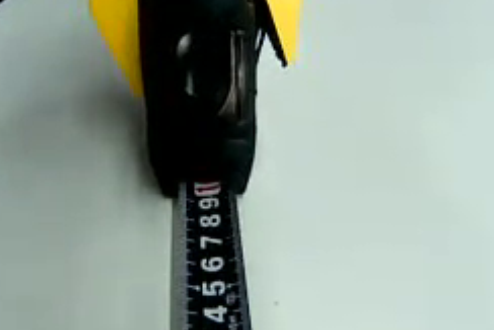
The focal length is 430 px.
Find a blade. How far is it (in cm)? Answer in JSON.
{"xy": [217, 312], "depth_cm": 13.5}
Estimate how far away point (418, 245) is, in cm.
16.4
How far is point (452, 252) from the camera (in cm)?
16.1
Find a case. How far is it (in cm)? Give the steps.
Position in the image: (205, 100)
Opposite edges: (143, 81), (255, 77)
Size in the image = √((255 - 143)² + (81 - 77)²) = 112 px
Actual size ≈ 4.4 cm
Depth = focal length × actual size / size in the image = 430 × 4.4 / 112 = 16.9 cm
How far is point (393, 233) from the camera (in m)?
0.17
